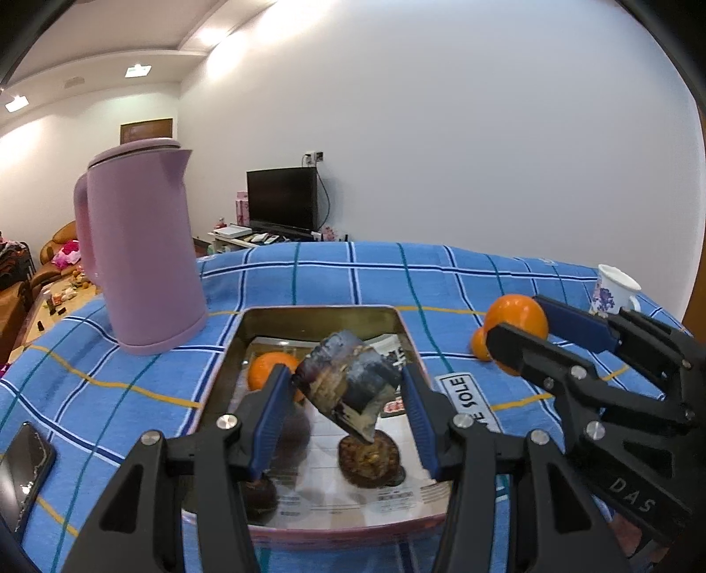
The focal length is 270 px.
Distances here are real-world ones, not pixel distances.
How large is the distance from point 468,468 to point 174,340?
0.991 feet

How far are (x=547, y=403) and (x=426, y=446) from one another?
20.5cm

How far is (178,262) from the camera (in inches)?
9.85

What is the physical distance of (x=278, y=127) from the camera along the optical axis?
1.758 metres

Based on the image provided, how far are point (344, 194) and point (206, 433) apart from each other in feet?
5.694

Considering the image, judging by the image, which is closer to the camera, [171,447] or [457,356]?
[171,447]

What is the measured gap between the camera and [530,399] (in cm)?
19.6

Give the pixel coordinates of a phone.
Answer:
[22, 467]

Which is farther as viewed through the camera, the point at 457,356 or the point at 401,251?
the point at 401,251

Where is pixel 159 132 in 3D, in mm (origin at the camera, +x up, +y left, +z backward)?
(2533, 2793, -2700)

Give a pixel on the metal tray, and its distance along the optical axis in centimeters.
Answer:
(318, 312), 25.8 centimeters

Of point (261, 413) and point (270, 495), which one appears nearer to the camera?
point (261, 413)

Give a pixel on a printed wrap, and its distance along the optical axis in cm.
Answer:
(353, 375), 10.4 cm

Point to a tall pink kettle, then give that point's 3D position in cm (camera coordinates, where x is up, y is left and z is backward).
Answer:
[141, 247], at (5.4, 20.1, -20.6)

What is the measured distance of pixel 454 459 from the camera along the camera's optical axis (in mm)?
64

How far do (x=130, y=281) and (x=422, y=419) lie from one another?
0.284m

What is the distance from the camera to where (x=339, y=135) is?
1.491 m

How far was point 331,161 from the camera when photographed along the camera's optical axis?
63.11 inches

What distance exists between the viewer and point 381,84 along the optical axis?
1.188 metres

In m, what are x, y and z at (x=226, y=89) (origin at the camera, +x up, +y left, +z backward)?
(2.225, 1.251, -1.964)

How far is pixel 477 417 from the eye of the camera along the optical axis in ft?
0.611
